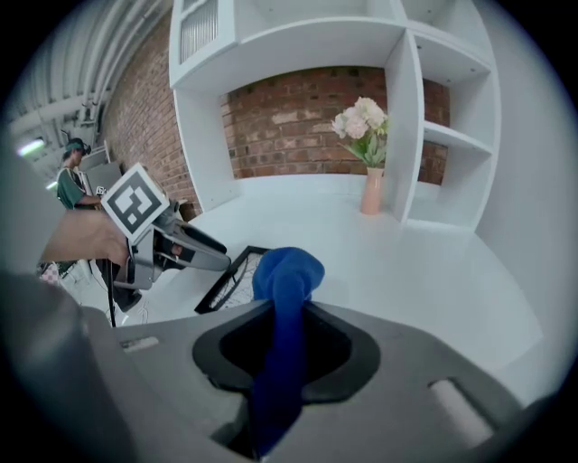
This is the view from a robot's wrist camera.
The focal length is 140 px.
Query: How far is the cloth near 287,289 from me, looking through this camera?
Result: The cloth near 287,289 sits about 4.0 in away.
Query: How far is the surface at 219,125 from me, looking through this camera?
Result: The surface at 219,125 sits about 19.7 in away.
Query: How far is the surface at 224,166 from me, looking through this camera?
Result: The surface at 224,166 sits about 23.2 in away.
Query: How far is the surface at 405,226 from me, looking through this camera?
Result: The surface at 405,226 sits about 11.8 in away.
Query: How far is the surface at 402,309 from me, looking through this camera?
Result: The surface at 402,309 sits about 5.4 in away.
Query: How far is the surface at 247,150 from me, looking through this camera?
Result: The surface at 247,150 sits about 25.2 in away.
